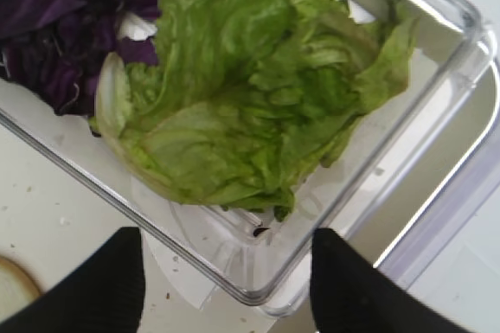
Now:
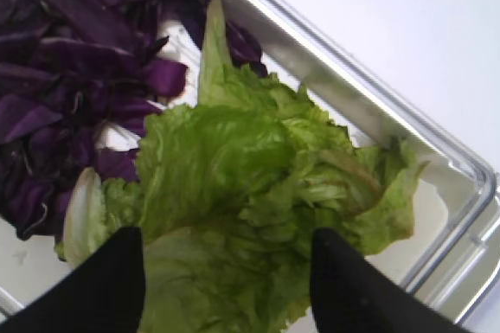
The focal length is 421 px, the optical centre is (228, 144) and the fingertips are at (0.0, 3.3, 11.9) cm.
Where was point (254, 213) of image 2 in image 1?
[263, 77]
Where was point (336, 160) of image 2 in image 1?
[335, 24]
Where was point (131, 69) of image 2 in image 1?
out of view
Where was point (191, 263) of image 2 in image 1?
[209, 131]
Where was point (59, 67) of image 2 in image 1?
out of view
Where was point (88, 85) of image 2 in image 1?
out of view
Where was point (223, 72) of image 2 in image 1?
out of view
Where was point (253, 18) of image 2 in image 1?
out of view
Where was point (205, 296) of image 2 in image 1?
[223, 160]
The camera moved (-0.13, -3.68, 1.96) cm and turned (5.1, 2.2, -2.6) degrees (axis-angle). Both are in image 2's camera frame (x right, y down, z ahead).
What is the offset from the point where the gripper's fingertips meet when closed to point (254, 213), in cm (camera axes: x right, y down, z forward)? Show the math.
Same point in image 1: (263, 77)
Lens distortion: small
With the camera's turn undone = (263, 77) rotated by (-5.1, -2.2, 2.6) degrees = (249, 116)
Disparity in y = 116 - 213 = -97 px
Pixels from centre = 116 - 144 = -28 px
Depth = (focal length × move down - pixels from centre × move ahead) / disparity = (421 × (-3.68) - (-28) × 1.96) / (-97) = (-1549.28 - (-54.88)) / (-97) = -1494.4 / (-97) = 15.4 cm
Right of the camera = (x - centre x) × depth / focal length = (254 - 228) × 15.4 / 421 = 1.0 cm
Down from the camera = (y - centre y) × depth / focal length = (213 - 144) × 15.4 / 421 = 2.5 cm
From the fingertips = (right, down, depth) - fingertips = (1.0, 2.5, 15.4) - (0.0, 3.3, 11.9) = (1.0, -0.8, 3.5) cm
Would the fingertips close on that exact spot? no
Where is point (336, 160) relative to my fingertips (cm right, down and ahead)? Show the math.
Same point in image 1: (335, 24)
Lens distortion: small
With the camera's turn undone = (335, 24) rotated by (-5.1, -2.2, 2.6) degrees = (320, 69)
Disparity in y = 69 - 160 = -91 px
Pixels from centre = 69 - 144 = -75 px
Depth = (focal length × move down - pixels from centre × move ahead) / disparity = (421 × (-3.68) - (-75) × 1.96) / (-91) = (-1549.28 - (-147)) / (-91) = -1402.28 / (-91) = 15.4 cm
Right of the camera = (x - centre x) × depth / focal length = (336 - 228) × 15.4 / 421 = 4.0 cm
Down from the camera = (y - centre y) × depth / focal length = (160 - 144) × 15.4 / 421 = 0.6 cm
From the fingertips = (right, down, depth) - fingertips = (4.0, 0.6, 15.4) - (0.0, 3.3, 11.9) = (4.0, -2.7, 3.5) cm
Would the fingertips close on that exact spot? no
